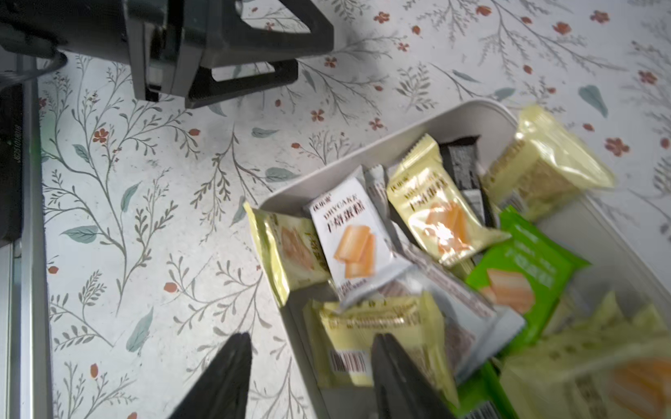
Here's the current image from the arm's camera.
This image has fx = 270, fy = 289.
What's the camera depth reading for the surface at (605, 318)? Report lengths in millimetres. No need to be exact. 155
which one closer to camera, the surface at (125, 326) or the surface at (191, 103)? surface at (191, 103)
Check: the surface at (578, 255) nearer than 400 mm to camera? Yes.
Work out how far the surface at (403, 189) is from the camera's viewpoint. Report lengths in millimetres. No need to be exact. 206
Find the distance between the surface at (582, 284) and the camera. Report lengths in millimetres. No need to be exact. 187
